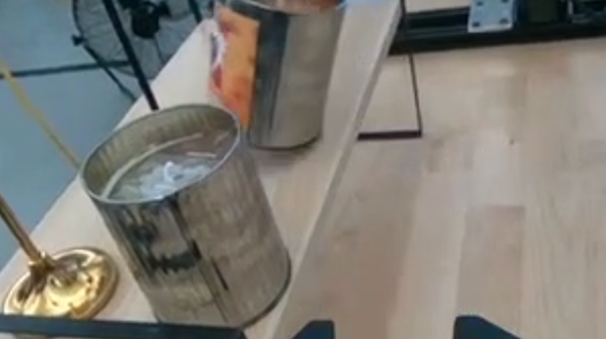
How far is the spot at pixel (171, 323) from where the picture was taken? In m, please. 0.290 metres.
Determine whether the spot at pixel (279, 55) or the spot at pixel (434, 285) is closer to the camera. The spot at pixel (279, 55).
Relative to the camera, is the spot at pixel (287, 124) nearer than the spot at pixel (328, 254)? Yes or no? Yes.
Which is nearer to us in this shot, the spot at pixel (125, 248) or the spot at pixel (39, 11)? The spot at pixel (125, 248).
I'm wondering how far the spot at pixel (125, 248) is from the spot at pixel (171, 323). In m, please. 0.039 metres.
Straight-line distance, the spot at pixel (434, 285) to the spot at pixel (39, 11)? In m, please. 4.006 metres.
